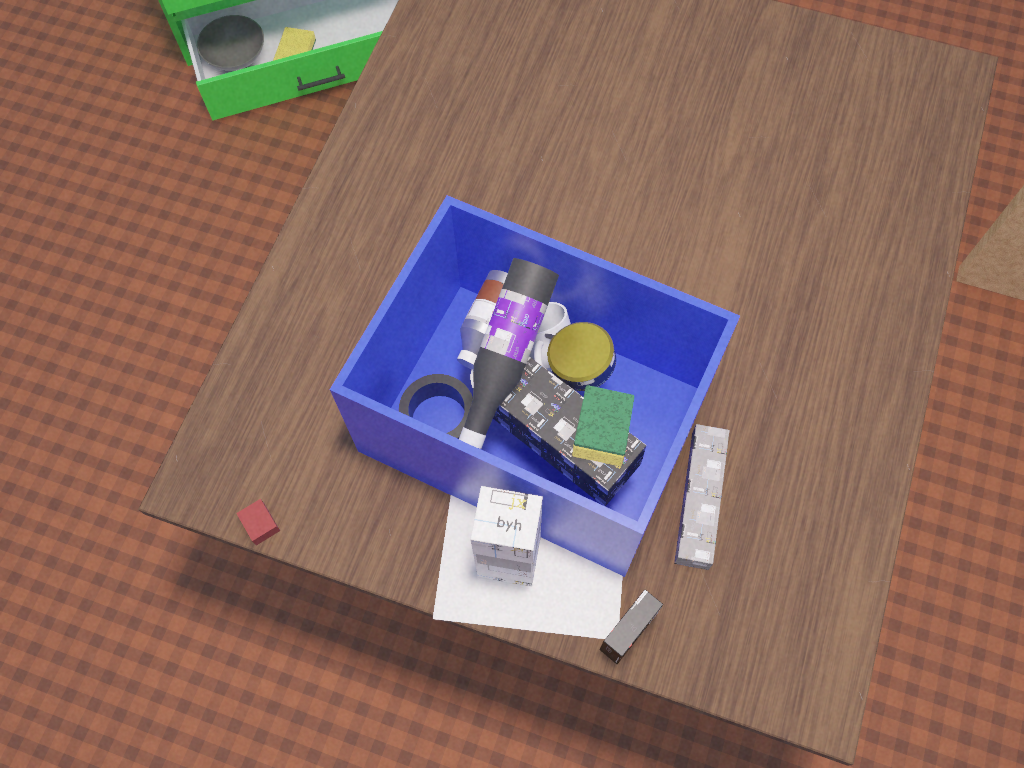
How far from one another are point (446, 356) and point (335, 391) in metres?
0.284

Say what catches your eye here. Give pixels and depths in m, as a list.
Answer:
- can (582, 355): 1.258 m
- bottle (507, 343): 1.196 m

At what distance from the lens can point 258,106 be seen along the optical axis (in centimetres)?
233.5

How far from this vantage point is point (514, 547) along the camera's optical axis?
3.703 ft

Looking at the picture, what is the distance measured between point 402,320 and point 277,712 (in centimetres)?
90.8

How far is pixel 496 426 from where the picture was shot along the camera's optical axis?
4.572ft

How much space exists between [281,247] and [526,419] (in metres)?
0.525

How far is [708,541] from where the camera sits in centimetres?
129.2

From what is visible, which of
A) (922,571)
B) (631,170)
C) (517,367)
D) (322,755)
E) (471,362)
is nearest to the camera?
(517,367)

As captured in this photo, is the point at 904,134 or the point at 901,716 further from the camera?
the point at 901,716

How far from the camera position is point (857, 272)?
1486 millimetres

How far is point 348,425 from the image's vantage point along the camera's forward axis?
1.286 meters

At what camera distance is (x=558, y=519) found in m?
1.216

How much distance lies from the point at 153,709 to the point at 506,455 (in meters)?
0.931

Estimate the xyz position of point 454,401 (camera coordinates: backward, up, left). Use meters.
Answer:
(-1.409, -0.025, 0.081)

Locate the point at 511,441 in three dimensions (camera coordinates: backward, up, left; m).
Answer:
(-1.385, -0.079, 0.001)

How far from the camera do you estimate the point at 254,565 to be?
76.04 inches

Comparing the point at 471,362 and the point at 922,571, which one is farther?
the point at 922,571
